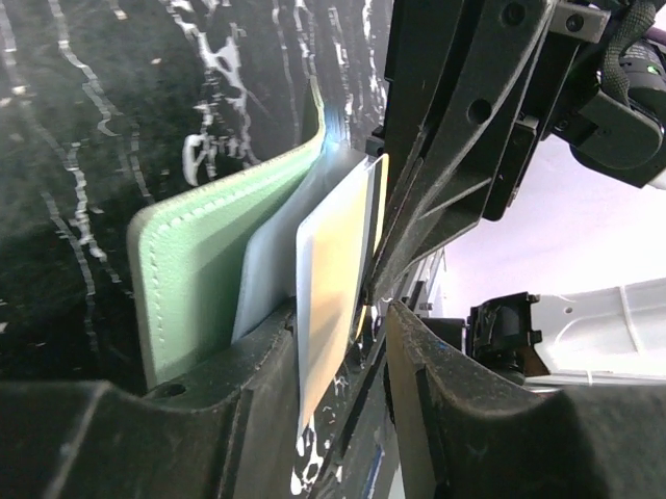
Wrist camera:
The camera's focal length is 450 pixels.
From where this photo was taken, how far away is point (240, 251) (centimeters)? 11.6 cm.
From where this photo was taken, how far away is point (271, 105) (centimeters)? 23.7 cm.
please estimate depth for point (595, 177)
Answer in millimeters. 636 mm.
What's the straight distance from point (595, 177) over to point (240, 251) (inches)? 26.3 in.
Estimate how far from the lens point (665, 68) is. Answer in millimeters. 241 mm.
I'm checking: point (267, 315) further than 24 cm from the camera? No.
